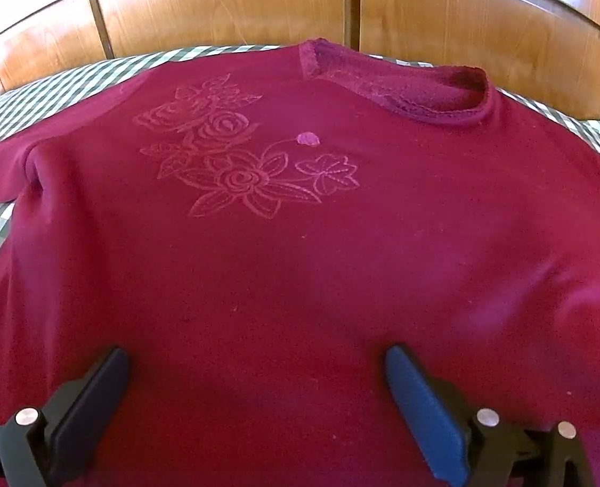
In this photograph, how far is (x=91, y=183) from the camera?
0.144 metres

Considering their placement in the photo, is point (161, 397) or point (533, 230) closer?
point (161, 397)

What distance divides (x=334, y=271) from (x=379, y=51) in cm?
39.5

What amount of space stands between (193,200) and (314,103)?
0.102 metres

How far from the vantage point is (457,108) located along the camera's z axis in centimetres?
20.1

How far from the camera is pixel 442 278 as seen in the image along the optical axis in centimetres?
12.2

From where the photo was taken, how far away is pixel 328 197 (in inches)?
5.77

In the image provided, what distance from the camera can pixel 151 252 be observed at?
0.123 metres

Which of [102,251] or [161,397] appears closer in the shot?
[161,397]

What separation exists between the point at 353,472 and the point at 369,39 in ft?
1.527

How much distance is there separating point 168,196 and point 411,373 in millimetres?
124

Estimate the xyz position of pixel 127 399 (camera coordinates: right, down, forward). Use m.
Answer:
(-0.054, 0.050, 0.085)

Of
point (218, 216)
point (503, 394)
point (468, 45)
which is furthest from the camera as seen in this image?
point (468, 45)

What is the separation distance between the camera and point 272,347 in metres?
0.102

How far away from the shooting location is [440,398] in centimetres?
7.1

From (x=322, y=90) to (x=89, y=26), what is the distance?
1.771 ft

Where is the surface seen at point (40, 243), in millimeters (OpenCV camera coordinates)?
(-119, -2, 117)

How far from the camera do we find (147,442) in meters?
0.077

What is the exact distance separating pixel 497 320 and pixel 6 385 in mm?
197

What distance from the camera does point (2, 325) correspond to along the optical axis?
0.317 feet

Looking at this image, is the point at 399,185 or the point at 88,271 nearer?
the point at 88,271

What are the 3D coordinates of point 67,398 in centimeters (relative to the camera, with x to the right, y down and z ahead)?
(-5.9, 4.0, 6.1)

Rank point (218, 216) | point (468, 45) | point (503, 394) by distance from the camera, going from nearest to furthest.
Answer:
point (503, 394) < point (218, 216) < point (468, 45)
